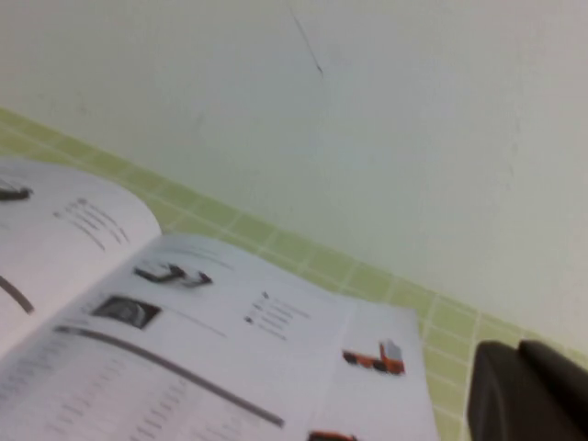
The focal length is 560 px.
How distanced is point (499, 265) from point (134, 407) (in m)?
0.402

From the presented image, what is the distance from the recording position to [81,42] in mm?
657

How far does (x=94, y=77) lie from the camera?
26.51 inches

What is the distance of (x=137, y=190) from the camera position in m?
0.630

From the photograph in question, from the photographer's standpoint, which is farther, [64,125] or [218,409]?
[64,125]

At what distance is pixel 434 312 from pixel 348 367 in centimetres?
16.2

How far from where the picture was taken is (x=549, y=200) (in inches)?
21.23

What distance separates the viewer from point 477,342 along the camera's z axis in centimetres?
57.5

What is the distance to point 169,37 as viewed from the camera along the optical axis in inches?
24.13

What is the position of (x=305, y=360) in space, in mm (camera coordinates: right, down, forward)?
(11, 106, 459)

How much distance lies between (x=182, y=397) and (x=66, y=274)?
0.441 ft

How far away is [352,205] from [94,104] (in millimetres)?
344

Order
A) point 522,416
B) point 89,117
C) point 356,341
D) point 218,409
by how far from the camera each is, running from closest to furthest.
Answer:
1. point 522,416
2. point 218,409
3. point 356,341
4. point 89,117

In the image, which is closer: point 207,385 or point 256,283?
point 207,385

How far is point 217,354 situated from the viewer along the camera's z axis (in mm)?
430

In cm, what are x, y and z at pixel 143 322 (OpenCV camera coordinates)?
(-11.4, 6.9, 43.1)

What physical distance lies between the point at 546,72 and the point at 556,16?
46 millimetres

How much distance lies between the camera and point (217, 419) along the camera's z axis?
377 millimetres

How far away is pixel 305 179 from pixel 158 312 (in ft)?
0.818

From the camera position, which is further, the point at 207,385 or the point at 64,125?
the point at 64,125

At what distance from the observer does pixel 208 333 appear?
446mm

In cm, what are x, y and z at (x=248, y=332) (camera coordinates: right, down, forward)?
(-3.6, 8.3, 46.5)

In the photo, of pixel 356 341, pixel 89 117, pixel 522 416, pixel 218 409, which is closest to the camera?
pixel 522 416
